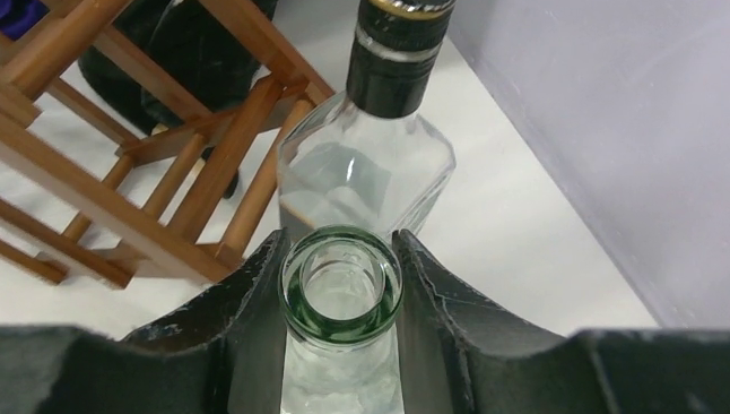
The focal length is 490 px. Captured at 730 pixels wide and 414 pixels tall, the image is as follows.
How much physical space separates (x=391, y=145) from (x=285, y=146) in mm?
53

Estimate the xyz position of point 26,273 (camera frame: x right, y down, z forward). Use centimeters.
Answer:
(-24.2, 4.7, 34.1)

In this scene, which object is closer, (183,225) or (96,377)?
(96,377)

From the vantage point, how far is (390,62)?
6.05 inches

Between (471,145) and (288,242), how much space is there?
1.209 ft

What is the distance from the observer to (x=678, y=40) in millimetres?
341

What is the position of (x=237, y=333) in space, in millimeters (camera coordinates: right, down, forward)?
(-19, 19, 74)

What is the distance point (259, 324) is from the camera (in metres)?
0.087

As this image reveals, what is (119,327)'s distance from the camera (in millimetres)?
348

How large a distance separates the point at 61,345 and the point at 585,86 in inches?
17.97

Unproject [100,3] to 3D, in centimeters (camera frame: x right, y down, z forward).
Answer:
(-10.7, -8.2, 18.8)

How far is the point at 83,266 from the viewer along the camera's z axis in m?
0.267

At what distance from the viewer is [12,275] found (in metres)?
0.354

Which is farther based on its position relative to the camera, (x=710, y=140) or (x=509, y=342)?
(x=710, y=140)

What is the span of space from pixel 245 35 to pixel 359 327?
7.42 inches

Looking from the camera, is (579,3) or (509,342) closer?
(509,342)

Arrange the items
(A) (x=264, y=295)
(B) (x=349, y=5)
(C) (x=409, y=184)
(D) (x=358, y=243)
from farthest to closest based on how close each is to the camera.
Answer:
(B) (x=349, y=5)
(C) (x=409, y=184)
(D) (x=358, y=243)
(A) (x=264, y=295)

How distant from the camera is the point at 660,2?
343 millimetres

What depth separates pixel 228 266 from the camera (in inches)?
8.43

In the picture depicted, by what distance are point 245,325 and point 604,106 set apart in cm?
41.4

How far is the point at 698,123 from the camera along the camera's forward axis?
1.139ft

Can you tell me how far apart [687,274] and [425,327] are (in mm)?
389

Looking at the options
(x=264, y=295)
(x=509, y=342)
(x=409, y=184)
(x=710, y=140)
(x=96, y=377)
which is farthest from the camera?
(x=710, y=140)
